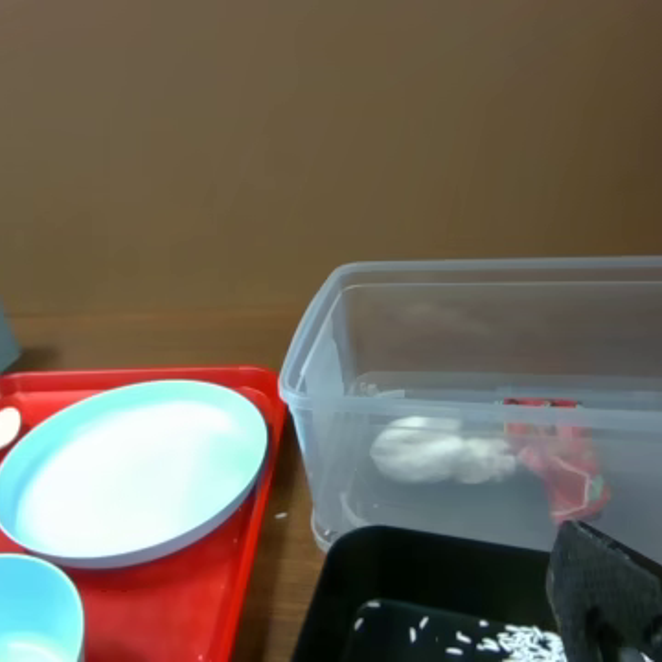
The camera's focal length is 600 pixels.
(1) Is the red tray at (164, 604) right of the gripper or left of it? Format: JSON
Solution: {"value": "left"}
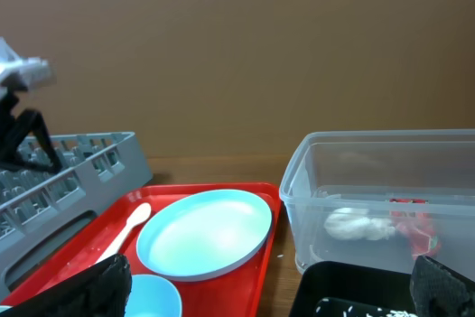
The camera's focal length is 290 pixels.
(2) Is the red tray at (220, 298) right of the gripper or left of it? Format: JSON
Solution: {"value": "left"}
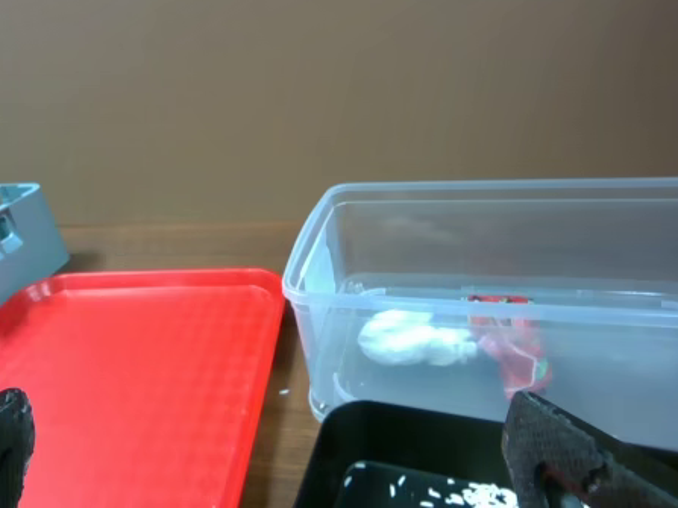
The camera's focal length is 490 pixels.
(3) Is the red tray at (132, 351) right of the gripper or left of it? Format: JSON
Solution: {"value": "left"}
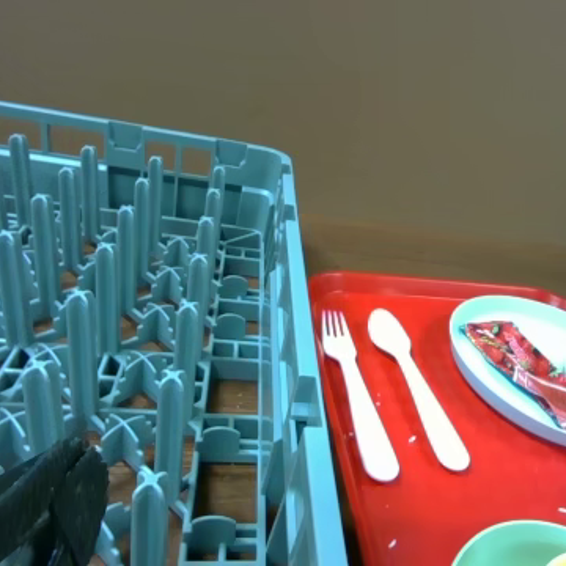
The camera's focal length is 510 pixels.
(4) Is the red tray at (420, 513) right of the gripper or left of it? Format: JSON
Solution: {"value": "right"}
